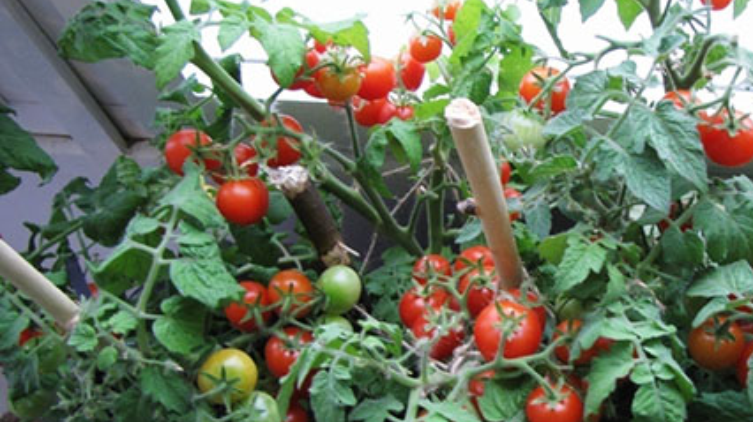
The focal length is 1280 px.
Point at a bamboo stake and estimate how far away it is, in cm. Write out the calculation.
Position in the image: (485, 188)
Edge pixels: (458, 99), (515, 286)
Size in the image = √((515 - 458)² + (286 - 99)²) = 195 px
True size ≈ 8.3 cm
Depth = focal length · true size / size in the image = 1280 · 8.3 / 195 = 54.5 cm
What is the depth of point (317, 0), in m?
0.83
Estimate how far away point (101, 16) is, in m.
0.59
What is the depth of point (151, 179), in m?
0.64
